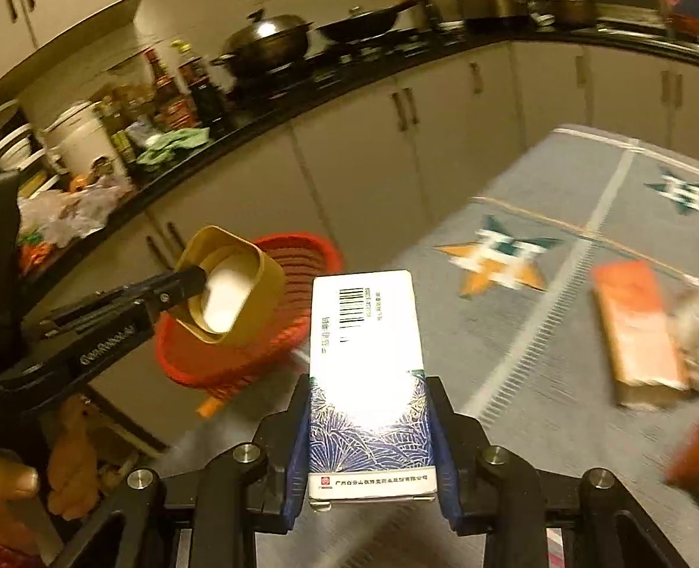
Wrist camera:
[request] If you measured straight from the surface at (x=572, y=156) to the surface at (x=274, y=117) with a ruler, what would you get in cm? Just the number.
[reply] 65.7
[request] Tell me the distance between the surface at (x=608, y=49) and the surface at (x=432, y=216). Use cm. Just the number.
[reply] 101.8
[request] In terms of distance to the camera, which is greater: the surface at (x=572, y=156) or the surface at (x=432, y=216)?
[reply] surface at (x=432, y=216)
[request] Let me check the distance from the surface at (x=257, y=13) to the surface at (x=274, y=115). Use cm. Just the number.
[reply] 44.8
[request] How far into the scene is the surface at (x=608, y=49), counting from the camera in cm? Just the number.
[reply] 87.8
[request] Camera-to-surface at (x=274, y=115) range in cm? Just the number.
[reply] 77.7
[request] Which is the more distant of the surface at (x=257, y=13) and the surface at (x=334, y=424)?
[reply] surface at (x=257, y=13)
